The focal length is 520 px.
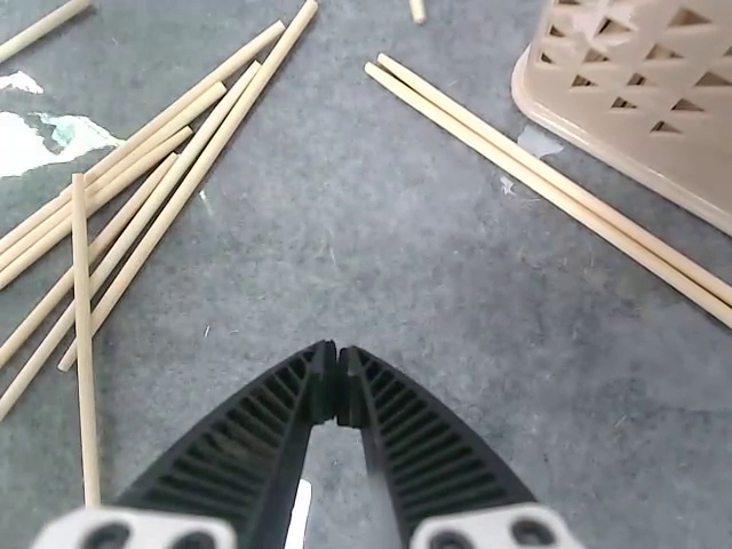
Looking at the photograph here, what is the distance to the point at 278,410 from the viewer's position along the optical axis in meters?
0.106

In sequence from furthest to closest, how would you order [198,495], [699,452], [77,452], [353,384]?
1. [77,452]
2. [699,452]
3. [353,384]
4. [198,495]

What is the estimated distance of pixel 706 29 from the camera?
12.9cm

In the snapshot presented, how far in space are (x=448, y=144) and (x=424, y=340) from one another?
0.270 feet

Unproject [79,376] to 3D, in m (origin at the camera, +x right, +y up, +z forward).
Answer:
(-0.120, -0.046, 0.223)

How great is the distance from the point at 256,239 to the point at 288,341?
0.152ft

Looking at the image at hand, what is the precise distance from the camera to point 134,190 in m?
0.236

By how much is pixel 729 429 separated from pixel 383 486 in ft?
0.538

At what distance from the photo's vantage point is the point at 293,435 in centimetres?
10.2

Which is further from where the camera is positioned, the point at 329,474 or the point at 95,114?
the point at 95,114

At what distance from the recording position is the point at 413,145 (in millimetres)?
221

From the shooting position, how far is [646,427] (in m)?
0.191

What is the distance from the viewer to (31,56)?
0.837 ft

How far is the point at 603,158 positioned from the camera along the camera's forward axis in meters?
0.206

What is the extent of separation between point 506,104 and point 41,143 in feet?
0.700

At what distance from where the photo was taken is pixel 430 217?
0.215m

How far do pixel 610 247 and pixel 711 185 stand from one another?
3.9 centimetres

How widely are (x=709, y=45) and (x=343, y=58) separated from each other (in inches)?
5.65

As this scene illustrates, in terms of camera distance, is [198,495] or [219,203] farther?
[219,203]

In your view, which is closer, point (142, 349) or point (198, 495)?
point (198, 495)

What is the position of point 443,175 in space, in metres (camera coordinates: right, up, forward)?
(0.034, 0.039, 0.217)

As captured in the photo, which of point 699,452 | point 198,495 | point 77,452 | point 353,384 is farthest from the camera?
point 77,452

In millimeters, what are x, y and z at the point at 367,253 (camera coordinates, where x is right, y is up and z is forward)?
(3, 7, 216)
